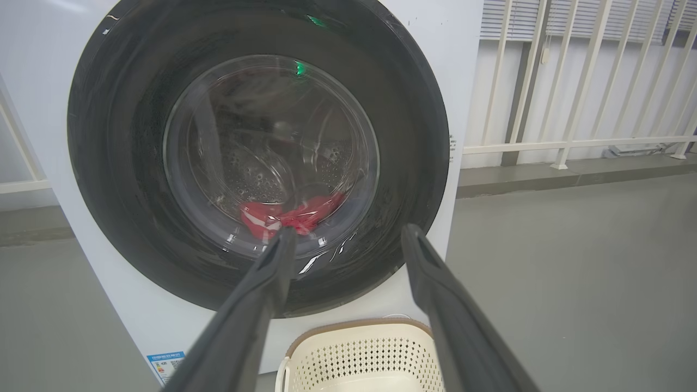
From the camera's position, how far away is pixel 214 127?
38.0 cm

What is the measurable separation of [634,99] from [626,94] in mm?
80

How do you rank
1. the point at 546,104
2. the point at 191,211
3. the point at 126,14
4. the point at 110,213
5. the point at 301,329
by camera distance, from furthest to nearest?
1. the point at 546,104
2. the point at 301,329
3. the point at 191,211
4. the point at 110,213
5. the point at 126,14

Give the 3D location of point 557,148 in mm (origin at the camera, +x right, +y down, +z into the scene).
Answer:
(1128, -236, 1391)

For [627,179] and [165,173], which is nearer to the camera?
[165,173]

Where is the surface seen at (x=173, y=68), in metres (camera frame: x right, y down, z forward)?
(-0.194, -0.139, 0.290)

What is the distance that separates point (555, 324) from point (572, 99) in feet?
3.91

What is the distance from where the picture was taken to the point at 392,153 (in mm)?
373

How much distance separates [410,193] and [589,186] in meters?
1.50

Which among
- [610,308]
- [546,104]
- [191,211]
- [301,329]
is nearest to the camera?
[191,211]

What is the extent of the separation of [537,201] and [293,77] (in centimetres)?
133.0

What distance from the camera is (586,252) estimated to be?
0.89 metres

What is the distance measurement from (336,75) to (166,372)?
0.62m

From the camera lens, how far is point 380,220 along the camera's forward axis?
0.42m

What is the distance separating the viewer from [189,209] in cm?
39.0

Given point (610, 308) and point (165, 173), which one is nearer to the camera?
point (165, 173)

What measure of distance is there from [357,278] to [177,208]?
0.29m

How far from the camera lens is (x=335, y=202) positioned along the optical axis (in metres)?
0.48

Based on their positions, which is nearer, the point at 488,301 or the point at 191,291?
the point at 191,291

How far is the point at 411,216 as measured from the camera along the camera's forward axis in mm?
404

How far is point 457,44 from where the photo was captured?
1.156 feet

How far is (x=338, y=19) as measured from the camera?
286 millimetres

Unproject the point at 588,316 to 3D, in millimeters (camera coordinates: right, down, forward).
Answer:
(632, 323, 664)
